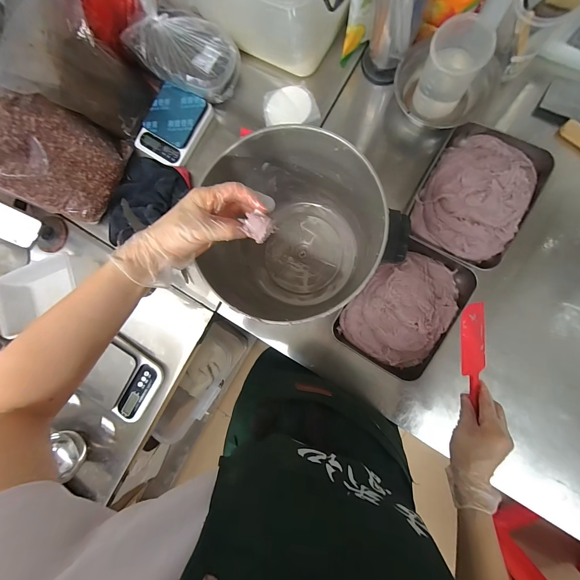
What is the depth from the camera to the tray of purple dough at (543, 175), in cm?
52.3
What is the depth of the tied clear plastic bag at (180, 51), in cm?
60.4
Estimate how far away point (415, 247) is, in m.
0.51
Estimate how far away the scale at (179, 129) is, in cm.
65.3
